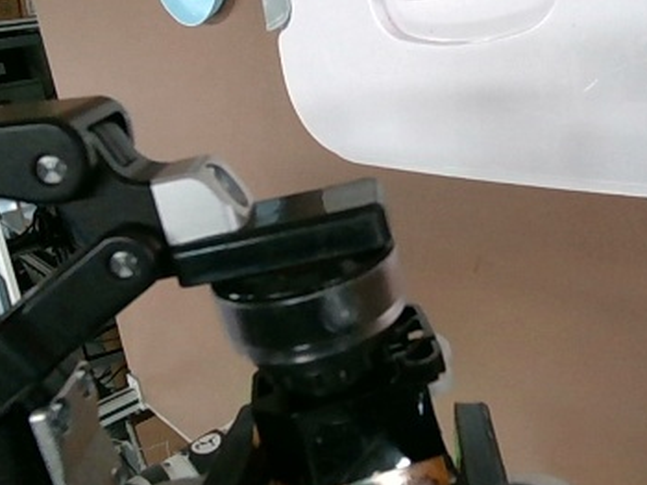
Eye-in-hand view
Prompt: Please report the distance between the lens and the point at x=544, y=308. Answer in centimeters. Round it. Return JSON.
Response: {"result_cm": 56}

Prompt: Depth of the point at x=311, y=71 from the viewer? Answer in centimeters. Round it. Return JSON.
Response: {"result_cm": 44}

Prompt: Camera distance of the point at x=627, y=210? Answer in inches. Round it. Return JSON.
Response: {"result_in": 18}

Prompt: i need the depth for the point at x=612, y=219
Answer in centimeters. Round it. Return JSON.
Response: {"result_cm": 48}

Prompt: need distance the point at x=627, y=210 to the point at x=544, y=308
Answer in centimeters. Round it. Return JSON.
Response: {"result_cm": 12}

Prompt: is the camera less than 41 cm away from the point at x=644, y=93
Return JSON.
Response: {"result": true}

